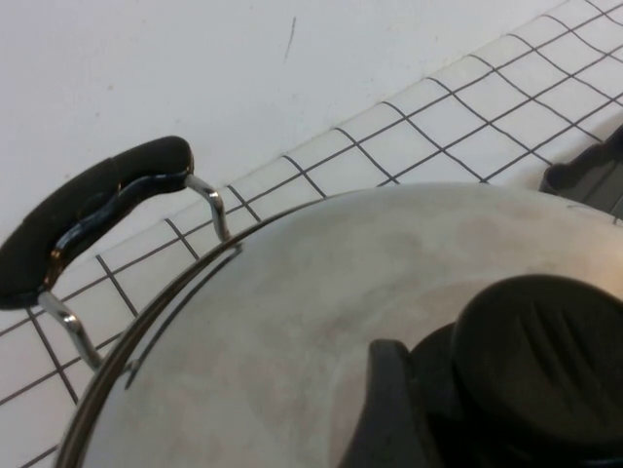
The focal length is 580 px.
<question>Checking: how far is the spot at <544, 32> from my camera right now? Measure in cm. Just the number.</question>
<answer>54.3</answer>
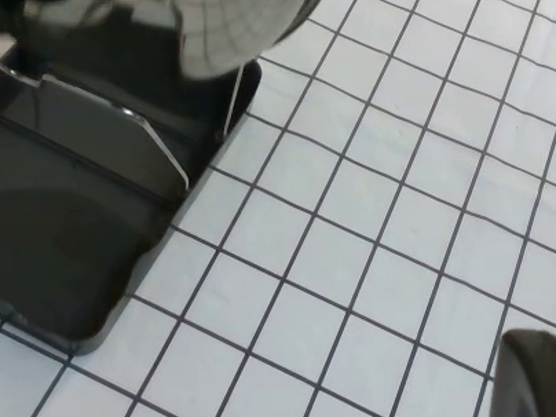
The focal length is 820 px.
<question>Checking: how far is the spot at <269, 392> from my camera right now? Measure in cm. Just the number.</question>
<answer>43.5</answer>
